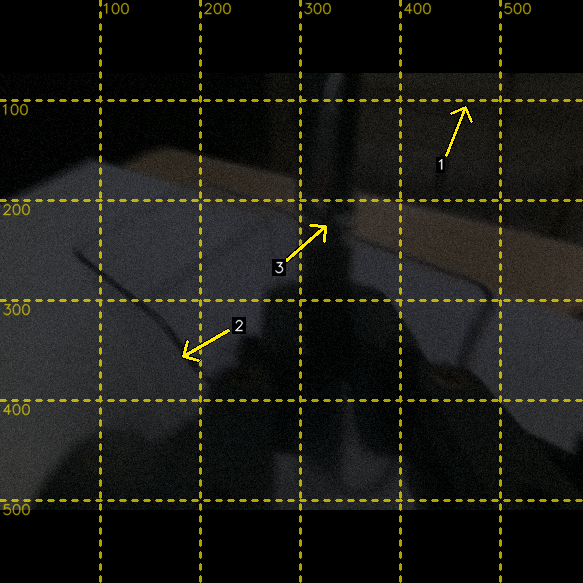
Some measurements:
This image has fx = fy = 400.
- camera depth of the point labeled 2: 4.4 inches
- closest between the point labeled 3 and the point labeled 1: the point labeled 3
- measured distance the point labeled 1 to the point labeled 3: 51.7 inches
